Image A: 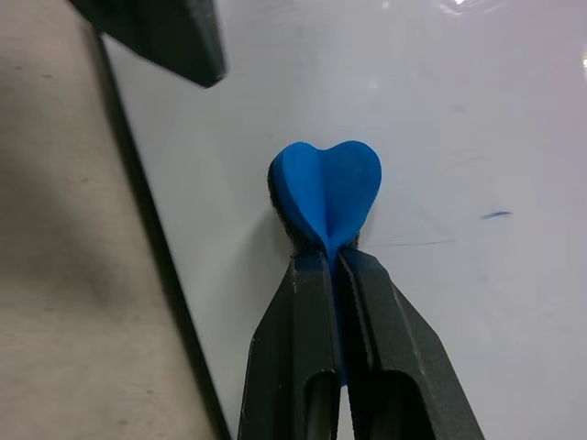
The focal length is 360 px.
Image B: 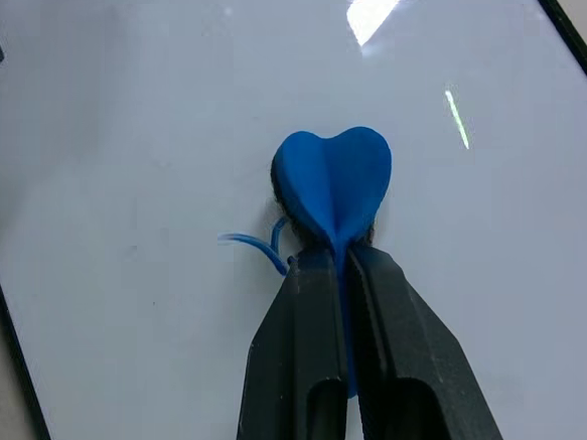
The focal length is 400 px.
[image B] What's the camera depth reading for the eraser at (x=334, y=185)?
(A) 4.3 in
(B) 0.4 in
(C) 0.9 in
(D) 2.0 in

A

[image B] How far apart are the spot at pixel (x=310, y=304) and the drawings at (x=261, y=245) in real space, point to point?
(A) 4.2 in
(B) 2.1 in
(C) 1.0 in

B

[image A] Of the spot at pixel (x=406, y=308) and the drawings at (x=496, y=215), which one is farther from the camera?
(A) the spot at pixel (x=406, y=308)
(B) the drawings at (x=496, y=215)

B

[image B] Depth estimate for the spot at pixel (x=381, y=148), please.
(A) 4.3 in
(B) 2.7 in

A

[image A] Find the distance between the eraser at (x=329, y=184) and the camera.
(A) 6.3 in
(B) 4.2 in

B

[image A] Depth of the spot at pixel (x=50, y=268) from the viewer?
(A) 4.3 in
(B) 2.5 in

A

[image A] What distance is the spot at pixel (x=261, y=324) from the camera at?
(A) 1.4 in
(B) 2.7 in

B

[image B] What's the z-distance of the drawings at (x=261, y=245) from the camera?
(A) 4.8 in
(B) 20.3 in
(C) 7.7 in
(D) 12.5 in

A

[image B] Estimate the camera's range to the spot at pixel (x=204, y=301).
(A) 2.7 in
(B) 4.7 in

B

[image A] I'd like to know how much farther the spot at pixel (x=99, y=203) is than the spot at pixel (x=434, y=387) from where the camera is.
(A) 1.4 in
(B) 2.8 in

B

